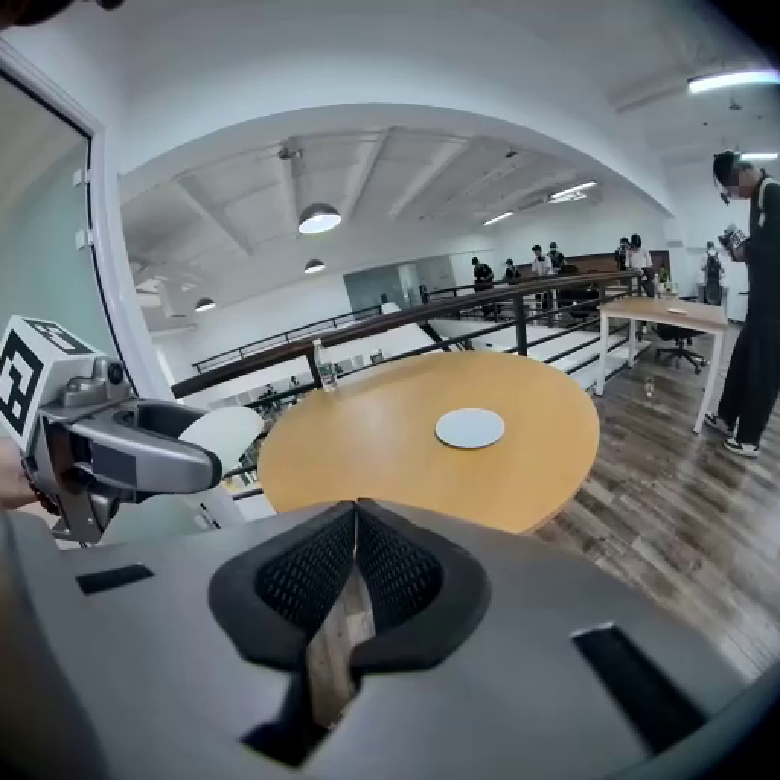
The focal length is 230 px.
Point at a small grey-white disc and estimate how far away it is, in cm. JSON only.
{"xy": [468, 428], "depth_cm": 50.0}
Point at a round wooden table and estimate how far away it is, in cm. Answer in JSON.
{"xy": [392, 434], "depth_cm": 58.0}
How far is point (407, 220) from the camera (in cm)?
593.6
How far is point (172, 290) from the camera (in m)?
3.391
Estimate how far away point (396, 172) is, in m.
3.978
